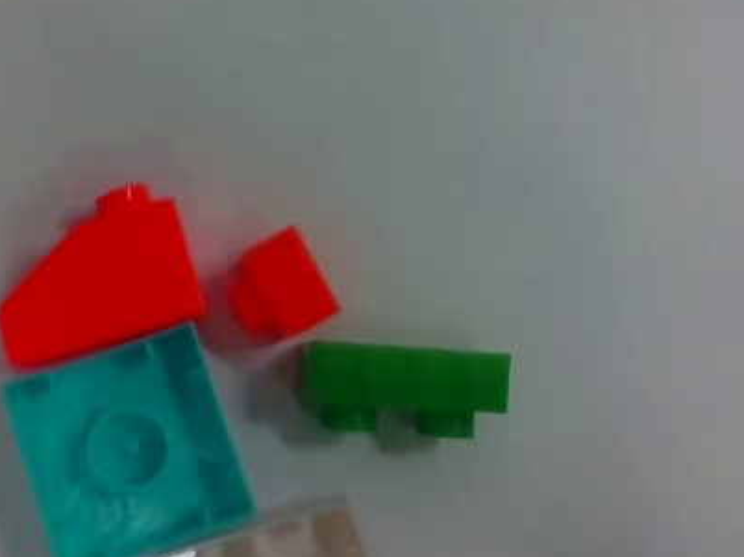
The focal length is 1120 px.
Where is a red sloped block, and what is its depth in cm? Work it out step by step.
Pixel: (119, 282)
Edges: (2, 301), (186, 245)
Size in the image = sqrt((186 - 2)**2 + (301 - 245)**2) = 192 px
Real size ~ 3.0 cm
Distance from the camera = focal length * real size / size in the image = 1120 * 3.0 / 192 = 17.5 cm
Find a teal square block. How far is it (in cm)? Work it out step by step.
Pixel: (123, 437)
Edges: (96, 354), (160, 549)
Size in the image = sqrt((160 - 96)**2 + (549 - 354)**2) = 205 px
Real size ~ 3.2 cm
Distance from the camera = focal length * real size / size in the image = 1120 * 3.2 / 205 = 17.5 cm
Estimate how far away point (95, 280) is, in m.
0.18
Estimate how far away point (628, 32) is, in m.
0.20
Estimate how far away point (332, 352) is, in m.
0.18
